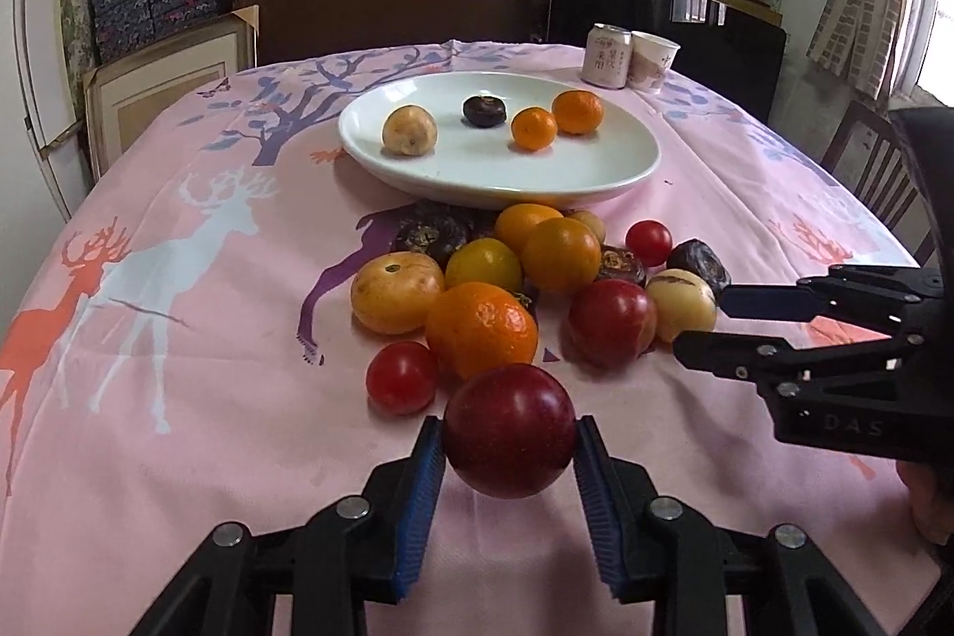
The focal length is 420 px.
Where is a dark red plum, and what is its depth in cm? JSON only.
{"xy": [509, 430], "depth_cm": 10.2}
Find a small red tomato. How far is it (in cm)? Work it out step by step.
Location: (402, 377)
Endpoints: (403, 340), (403, 417)
Apparent span = 417 - 340 = 77 px
Physical span ≈ 3.0 cm
Distance = focal length * physical span / apparent span = 420 * 3.0 / 77 = 16.4 cm
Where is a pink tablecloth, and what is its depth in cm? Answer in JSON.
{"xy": [191, 408], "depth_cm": 15.1}
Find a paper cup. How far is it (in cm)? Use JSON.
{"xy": [653, 61], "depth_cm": 48.3}
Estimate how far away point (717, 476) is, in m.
0.16
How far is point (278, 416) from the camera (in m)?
0.16
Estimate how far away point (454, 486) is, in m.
0.15
